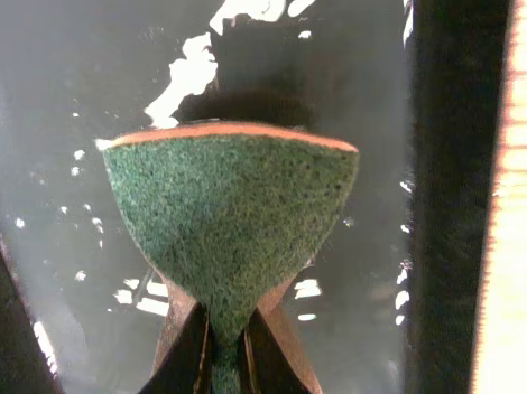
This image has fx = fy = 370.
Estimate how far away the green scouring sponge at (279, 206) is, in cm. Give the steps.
Physical size ≈ 4.8 cm
Opposite edges: (160, 272), (357, 164)
Size in the image = √((357 − 160)² + (272 − 164)²) = 225 px
Distance from the camera = focal length × physical size ÷ size in the image = 370 × 4.8 ÷ 225 = 7.9 cm
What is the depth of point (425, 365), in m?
0.145
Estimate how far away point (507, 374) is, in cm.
17.1
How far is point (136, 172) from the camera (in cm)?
7.6
